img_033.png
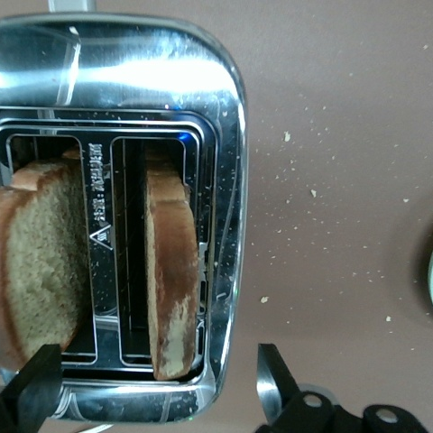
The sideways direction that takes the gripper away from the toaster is right.
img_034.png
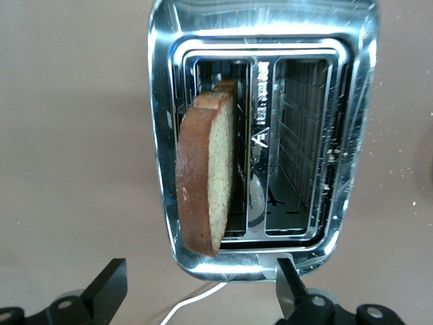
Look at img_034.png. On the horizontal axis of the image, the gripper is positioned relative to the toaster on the left.
